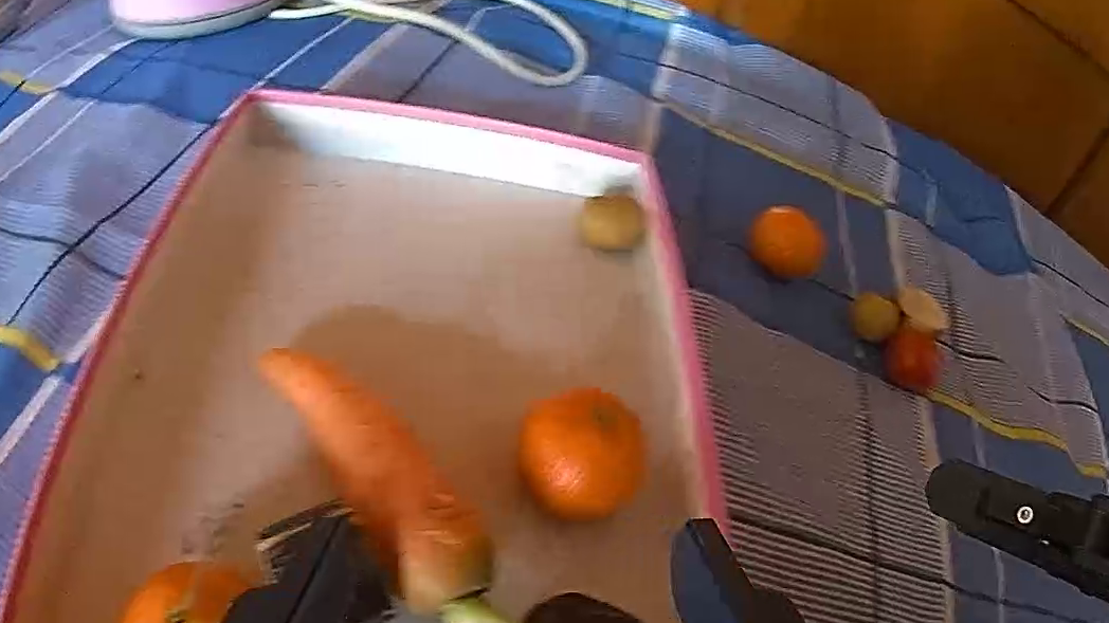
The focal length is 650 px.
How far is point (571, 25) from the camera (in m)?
0.42
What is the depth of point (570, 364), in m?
0.24
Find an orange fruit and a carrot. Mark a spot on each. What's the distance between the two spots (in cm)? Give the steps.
Orange fruit: at (583, 443), depth ≈ 17.7 cm
Carrot: at (431, 544), depth ≈ 15.1 cm
Difference across the image ≈ 4.4 cm
Depth difference = 17.7 - 15.1 = 2.6 cm
Distance = √(difference across the image² + depth difference²) = √(4.4² + 2.6²) = 5.1 cm
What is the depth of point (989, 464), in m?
0.26
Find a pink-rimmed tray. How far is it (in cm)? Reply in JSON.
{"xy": [413, 248], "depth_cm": 25.7}
